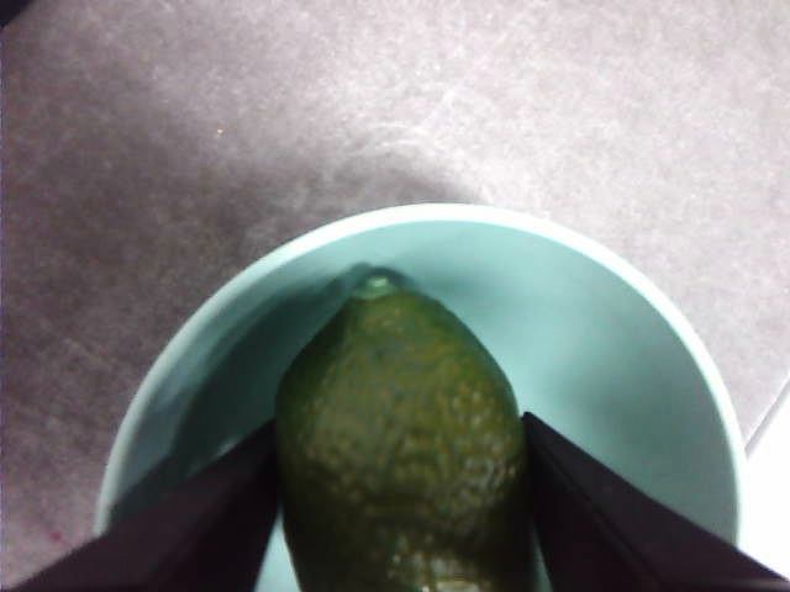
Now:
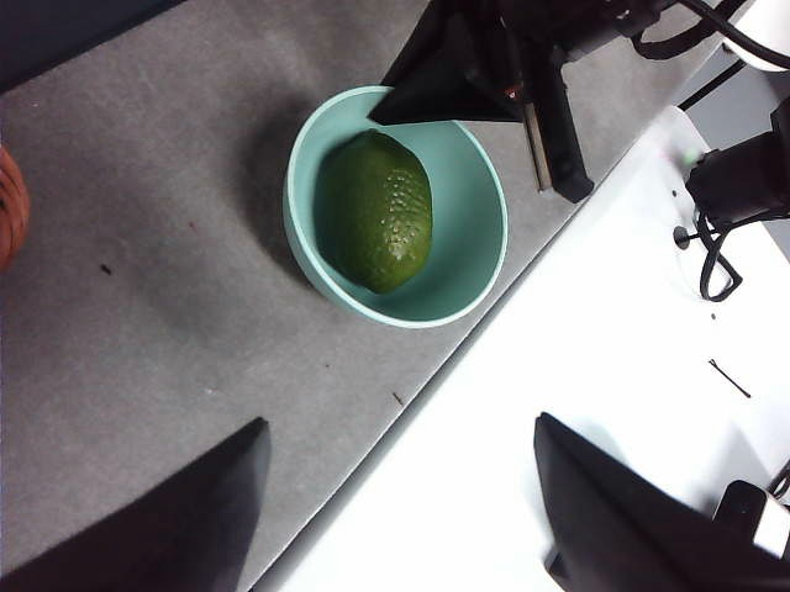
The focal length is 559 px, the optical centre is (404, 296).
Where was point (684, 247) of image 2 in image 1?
out of view
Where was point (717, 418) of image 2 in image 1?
out of view
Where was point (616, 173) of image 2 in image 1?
out of view
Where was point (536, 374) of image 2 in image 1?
out of view
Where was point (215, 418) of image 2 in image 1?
out of view
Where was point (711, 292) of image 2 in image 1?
out of view
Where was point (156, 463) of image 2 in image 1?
out of view
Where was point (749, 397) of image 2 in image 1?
out of view
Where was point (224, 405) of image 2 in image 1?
out of view
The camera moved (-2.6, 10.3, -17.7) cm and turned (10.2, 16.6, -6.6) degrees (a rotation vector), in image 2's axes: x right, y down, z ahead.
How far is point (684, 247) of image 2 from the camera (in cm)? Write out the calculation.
Same point in image 1: out of view, so can't triangulate
Estimated depth: about 45.9 cm
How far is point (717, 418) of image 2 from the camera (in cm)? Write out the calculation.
Same point in image 1: out of view, so can't triangulate
Estimated depth: about 44.2 cm
